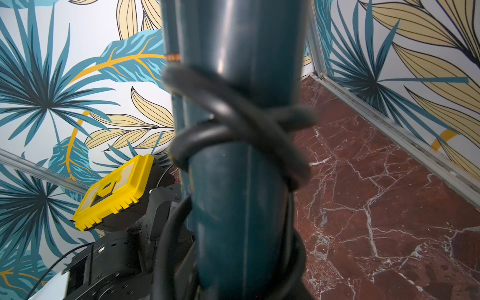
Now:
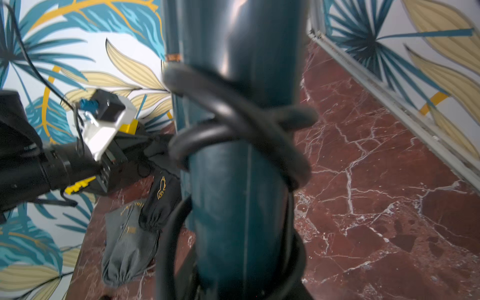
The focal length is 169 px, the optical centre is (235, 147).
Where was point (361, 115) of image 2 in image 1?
[372, 151]
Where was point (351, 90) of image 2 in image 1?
[359, 127]
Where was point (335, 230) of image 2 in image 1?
[360, 275]
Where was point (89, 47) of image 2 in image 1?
[116, 94]
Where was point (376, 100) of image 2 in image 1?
[385, 136]
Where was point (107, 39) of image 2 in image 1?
[133, 87]
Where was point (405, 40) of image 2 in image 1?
[405, 83]
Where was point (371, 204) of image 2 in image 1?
[396, 245]
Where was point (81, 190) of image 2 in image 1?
[94, 227]
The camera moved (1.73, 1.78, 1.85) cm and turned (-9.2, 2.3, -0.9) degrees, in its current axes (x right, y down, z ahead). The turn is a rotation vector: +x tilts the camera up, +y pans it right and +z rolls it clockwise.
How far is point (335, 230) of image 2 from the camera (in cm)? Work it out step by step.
Same point in image 1: (360, 275)
Lens distortion: small, but non-square pixels can throw off triangulation
Estimated depth ≈ 31.5 cm
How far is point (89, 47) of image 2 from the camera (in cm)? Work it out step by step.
Same point in image 1: (116, 94)
Lens distortion: small, but non-square pixels can throw off triangulation
Estimated depth ≈ 54.8 cm
